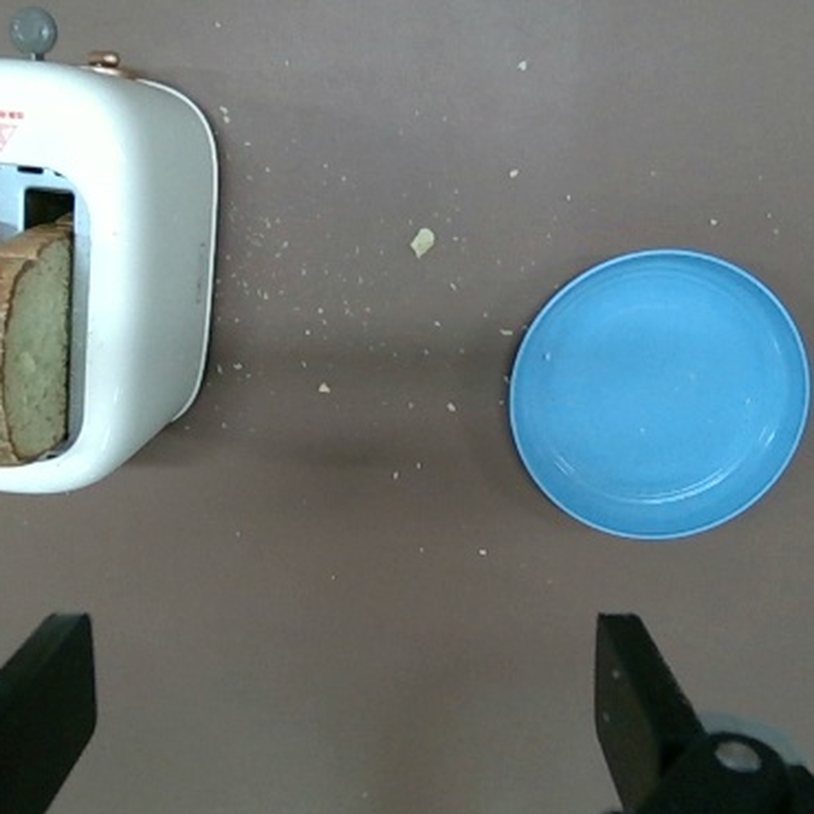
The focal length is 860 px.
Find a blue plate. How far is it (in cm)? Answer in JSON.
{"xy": [658, 392], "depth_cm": 58.1}
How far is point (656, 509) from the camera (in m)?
0.589
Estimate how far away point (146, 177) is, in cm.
43.0
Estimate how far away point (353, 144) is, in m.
0.564
